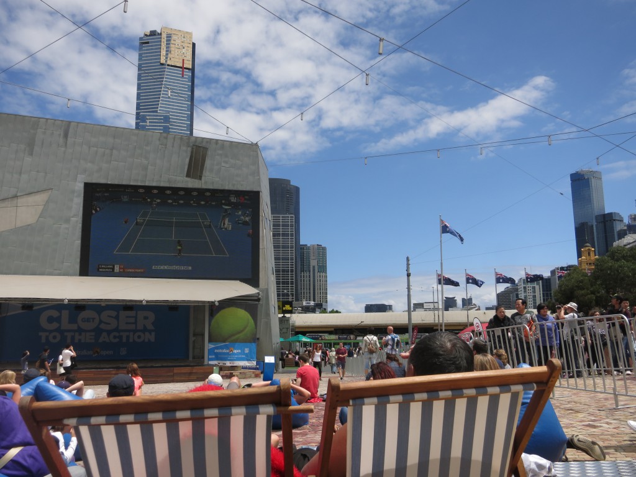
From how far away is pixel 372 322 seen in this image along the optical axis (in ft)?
215

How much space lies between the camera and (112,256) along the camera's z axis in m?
21.1

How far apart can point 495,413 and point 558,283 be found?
5129 centimetres

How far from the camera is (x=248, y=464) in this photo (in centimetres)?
158

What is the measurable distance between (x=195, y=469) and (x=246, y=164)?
22115 mm

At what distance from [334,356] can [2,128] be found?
18829 mm

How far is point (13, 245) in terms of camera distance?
2033 centimetres

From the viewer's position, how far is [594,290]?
4291cm

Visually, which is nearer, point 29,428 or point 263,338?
point 29,428

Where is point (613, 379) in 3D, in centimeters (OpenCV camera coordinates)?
(341, 162, 617)

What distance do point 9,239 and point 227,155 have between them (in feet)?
29.7

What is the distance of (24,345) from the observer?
1958 centimetres

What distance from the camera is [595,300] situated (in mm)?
42812

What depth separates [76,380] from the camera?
7.26 metres

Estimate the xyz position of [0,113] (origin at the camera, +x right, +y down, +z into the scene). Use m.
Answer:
(-12.37, -4.85, 20.83)

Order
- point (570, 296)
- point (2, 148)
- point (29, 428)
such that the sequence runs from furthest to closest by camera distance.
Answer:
1. point (570, 296)
2. point (2, 148)
3. point (29, 428)

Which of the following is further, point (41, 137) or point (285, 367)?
point (285, 367)

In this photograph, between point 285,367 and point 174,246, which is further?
point 285,367

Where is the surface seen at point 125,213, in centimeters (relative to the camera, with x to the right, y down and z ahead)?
(-766, -98, 2131)

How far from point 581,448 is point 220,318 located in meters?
18.9

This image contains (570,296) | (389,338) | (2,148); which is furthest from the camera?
(570,296)

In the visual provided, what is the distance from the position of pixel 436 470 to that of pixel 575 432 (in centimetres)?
398

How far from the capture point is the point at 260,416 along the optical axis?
1.51 metres
